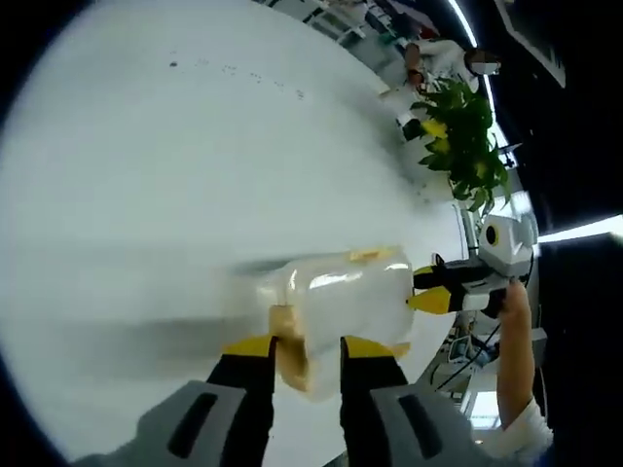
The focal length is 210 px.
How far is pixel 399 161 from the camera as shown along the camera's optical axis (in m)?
0.472

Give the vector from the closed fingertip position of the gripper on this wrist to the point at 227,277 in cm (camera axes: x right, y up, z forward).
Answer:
(-6.5, 2.0, 3.6)

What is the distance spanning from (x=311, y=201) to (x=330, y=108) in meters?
0.213

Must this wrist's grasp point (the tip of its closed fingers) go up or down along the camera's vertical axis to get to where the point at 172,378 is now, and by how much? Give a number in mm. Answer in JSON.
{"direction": "down", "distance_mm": 59}

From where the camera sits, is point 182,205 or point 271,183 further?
point 271,183

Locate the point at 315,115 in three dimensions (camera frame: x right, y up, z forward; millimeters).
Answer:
(12, 200, 283)

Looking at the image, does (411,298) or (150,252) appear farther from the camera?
(411,298)

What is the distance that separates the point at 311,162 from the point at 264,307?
0.183m

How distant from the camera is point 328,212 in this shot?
25.3 centimetres

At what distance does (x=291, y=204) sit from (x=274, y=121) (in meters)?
0.116

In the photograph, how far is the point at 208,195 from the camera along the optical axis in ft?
0.531

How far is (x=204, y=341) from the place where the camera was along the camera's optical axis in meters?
0.135

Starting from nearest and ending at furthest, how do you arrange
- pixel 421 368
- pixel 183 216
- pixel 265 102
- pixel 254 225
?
pixel 183 216, pixel 254 225, pixel 265 102, pixel 421 368

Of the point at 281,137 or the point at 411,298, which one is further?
the point at 281,137

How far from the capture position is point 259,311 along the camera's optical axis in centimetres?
17.2

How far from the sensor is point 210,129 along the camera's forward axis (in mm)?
170

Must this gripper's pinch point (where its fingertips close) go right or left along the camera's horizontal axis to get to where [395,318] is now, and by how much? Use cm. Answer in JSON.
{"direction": "right", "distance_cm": 9.3}

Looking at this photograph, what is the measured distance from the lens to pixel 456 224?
2.979 ft

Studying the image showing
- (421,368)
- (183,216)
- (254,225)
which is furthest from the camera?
(421,368)

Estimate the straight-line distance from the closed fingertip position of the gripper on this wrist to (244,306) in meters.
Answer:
0.066

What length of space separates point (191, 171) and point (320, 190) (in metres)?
0.155

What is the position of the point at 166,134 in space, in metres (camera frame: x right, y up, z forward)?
(-0.132, 0.099, 0.139)

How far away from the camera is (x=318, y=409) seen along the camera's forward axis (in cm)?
18.3

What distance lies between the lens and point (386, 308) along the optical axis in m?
0.182

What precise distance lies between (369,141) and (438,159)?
0.562ft

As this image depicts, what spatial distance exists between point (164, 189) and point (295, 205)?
0.445 feet

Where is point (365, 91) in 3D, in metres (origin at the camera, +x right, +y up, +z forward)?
(0.169, 0.441, 0.474)
